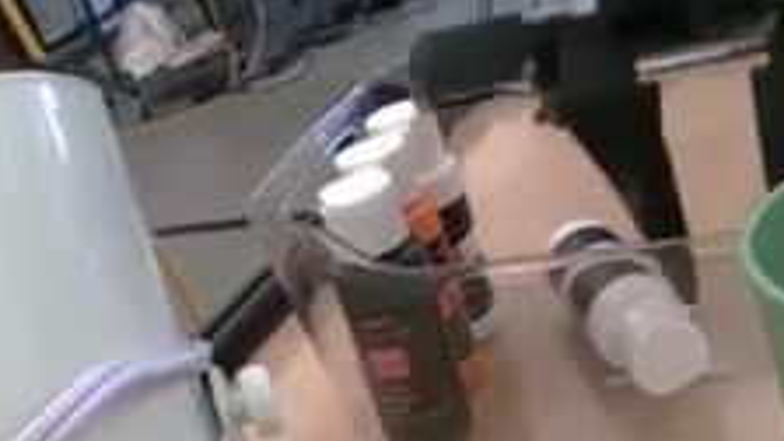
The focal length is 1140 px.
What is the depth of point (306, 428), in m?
0.458
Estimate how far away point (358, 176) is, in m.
0.385
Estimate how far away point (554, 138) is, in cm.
65.5
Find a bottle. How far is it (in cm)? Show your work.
Position in the image: (624, 302)
Endpoints: (587, 331), (663, 281)
Size in the image = sqrt((663 - 587)**2 + (331 - 281)**2) = 91 px
Physical size ~ 2.7 cm
Depth = focal length * physical size / size in the image = 1140 * 2.7 / 91 = 33.8 cm
